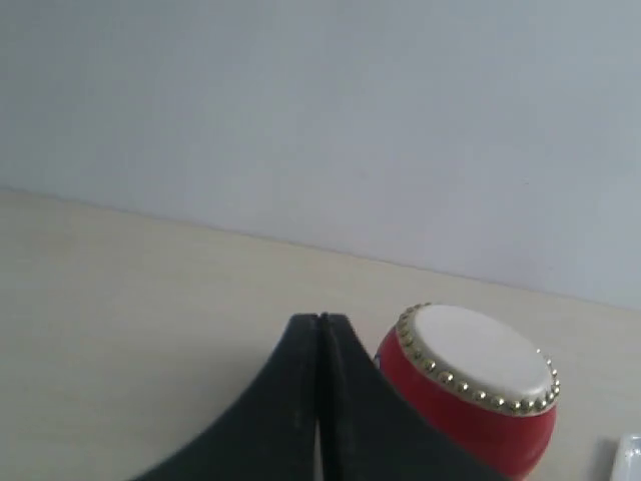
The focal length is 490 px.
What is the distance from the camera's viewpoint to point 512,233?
725 mm

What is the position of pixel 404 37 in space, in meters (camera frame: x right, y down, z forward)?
(0.102, -0.216, 0.592)

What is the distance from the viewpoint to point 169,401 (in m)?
0.388

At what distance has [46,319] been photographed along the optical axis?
0.441 meters

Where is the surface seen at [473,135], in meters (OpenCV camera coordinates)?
(0.204, -0.109, 0.653)

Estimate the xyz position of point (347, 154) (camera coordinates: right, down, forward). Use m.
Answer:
(0.038, -0.084, 0.653)

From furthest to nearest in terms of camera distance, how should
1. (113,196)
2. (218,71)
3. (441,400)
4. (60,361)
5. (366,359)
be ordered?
(113,196)
(218,71)
(60,361)
(441,400)
(366,359)

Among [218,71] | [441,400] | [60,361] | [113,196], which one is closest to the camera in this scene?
[441,400]

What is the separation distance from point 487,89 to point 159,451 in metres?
0.538

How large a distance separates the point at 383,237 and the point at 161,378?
391 mm

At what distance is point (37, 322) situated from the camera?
43.4cm

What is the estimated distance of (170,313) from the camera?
1.611 ft

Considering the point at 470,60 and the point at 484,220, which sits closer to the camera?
the point at 470,60

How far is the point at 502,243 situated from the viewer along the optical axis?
2.398ft

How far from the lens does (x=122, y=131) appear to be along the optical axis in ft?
2.027

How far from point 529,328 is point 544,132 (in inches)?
10.17

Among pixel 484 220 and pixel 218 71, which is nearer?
pixel 218 71

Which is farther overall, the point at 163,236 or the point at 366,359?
the point at 163,236

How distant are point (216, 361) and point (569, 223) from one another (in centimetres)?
55.0

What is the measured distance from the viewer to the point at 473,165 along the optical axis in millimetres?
673

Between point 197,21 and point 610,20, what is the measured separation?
1.618 ft

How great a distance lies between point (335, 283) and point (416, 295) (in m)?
0.113

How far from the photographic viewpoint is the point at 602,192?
70.6cm
